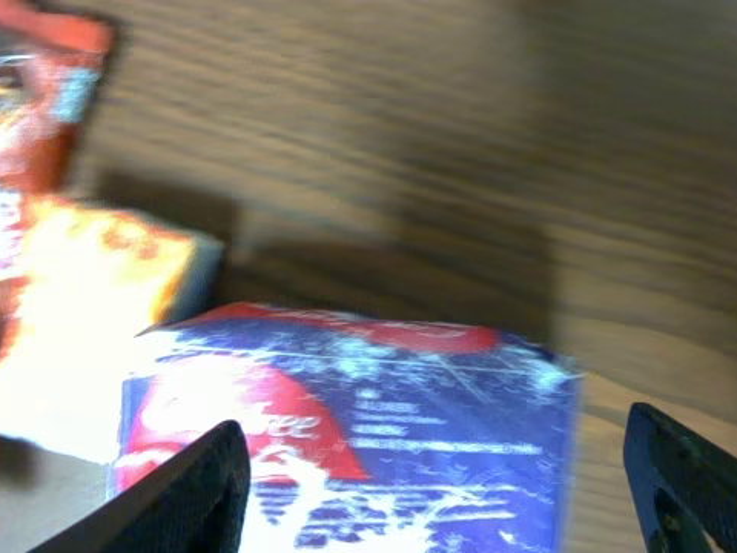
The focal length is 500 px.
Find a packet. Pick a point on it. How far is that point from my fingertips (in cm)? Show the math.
Where the fingertips would meet: at (422, 457), depth ≈ 9.5 cm
Packet: at (406, 417), depth ≈ 12.3 cm
Ahead = object depth − fingertip depth = 12.3 − 9.5 = 2.8 cm
Right of the fingertips ≈ -0.4 cm
Down from the fingertips ≈ 0.0 cm
Straight-line distance = √(ahead² + right² + down²) = √(2.8² + (-0.4)² + 0.0²) = 2.8 cm
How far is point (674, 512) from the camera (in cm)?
8.2
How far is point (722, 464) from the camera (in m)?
0.070
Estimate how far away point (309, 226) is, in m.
0.183
